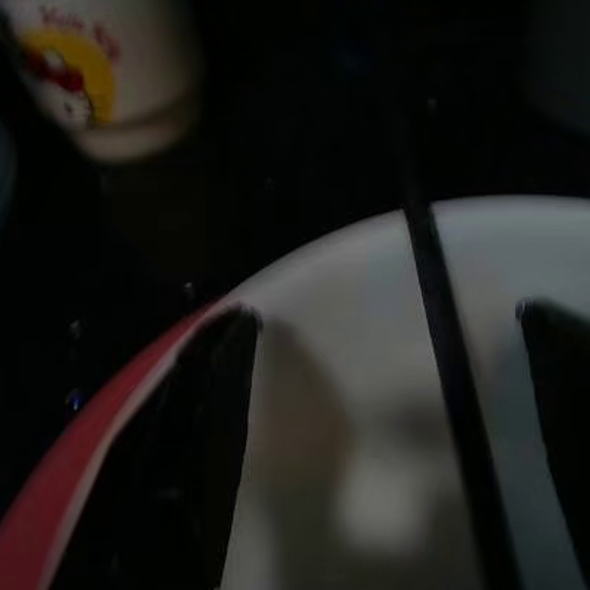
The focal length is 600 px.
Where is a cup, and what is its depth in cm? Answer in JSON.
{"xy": [87, 5], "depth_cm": 23.0}
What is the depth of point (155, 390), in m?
0.09
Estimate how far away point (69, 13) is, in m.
0.23
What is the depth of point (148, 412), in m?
0.08
